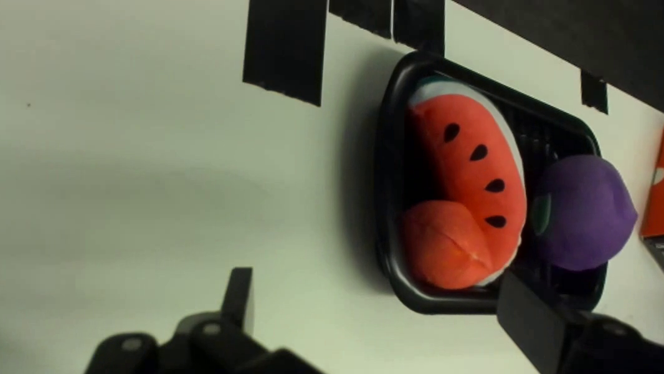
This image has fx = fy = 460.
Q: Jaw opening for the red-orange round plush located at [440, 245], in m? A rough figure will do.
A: 0.04 m
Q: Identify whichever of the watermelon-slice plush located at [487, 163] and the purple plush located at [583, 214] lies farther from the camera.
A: the purple plush
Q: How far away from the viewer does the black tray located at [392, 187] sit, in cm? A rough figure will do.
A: 25 cm
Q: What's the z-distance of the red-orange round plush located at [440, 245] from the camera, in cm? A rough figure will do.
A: 25 cm
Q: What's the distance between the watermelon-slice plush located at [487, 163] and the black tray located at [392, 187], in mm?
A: 60 mm
